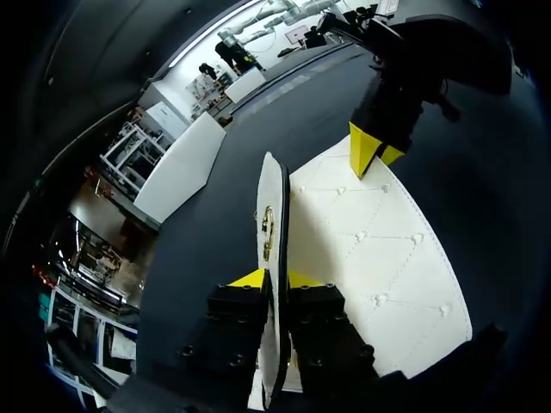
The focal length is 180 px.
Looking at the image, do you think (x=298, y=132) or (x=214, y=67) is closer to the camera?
(x=298, y=132)

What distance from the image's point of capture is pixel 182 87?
4.124 meters

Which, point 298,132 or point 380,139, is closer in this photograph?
point 380,139

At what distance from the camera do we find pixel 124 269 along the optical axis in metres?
2.880

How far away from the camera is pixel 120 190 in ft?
6.808

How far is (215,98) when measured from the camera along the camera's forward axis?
451.1cm

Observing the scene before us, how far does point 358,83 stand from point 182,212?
2.026 feet

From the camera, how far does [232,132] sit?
0.705m

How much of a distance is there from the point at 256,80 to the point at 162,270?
4.741 ft

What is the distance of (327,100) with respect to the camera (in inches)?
14.90

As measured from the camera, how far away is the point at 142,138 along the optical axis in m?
3.079

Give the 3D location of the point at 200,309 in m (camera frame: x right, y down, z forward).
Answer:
(-0.116, 0.162, 0.232)

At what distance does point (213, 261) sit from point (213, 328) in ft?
0.767

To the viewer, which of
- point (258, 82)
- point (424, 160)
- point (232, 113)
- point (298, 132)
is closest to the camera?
point (424, 160)

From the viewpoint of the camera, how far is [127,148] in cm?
270.5

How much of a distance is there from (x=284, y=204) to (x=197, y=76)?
5.873m

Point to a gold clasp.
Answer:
(268, 225)

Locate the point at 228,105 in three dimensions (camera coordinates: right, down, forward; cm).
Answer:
(-136.0, -291.0, 464.0)
